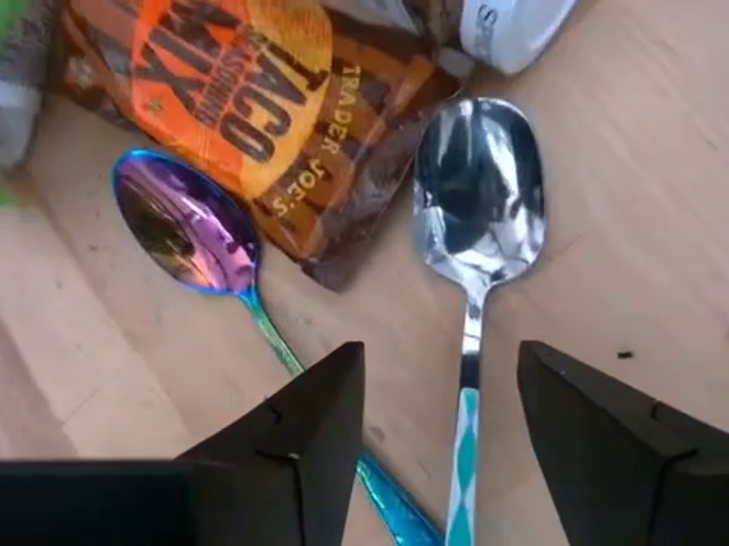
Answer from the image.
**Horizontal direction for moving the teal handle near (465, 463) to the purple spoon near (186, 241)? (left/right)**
left

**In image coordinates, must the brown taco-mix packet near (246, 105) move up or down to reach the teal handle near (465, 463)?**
down

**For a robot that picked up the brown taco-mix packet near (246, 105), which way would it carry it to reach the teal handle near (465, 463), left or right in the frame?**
right

